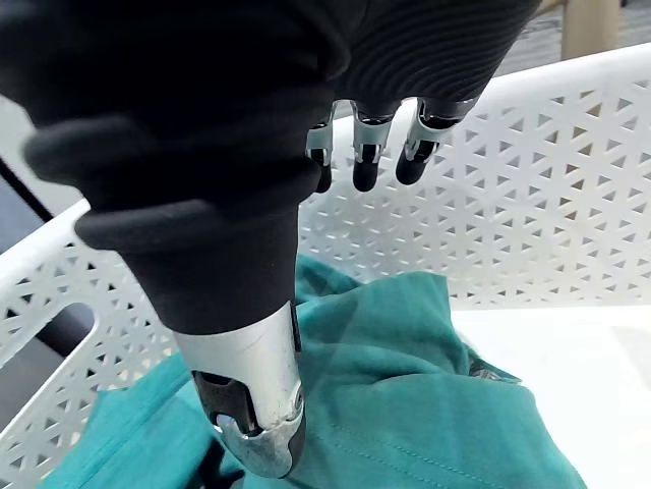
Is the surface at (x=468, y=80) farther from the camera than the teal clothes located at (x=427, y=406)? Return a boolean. False
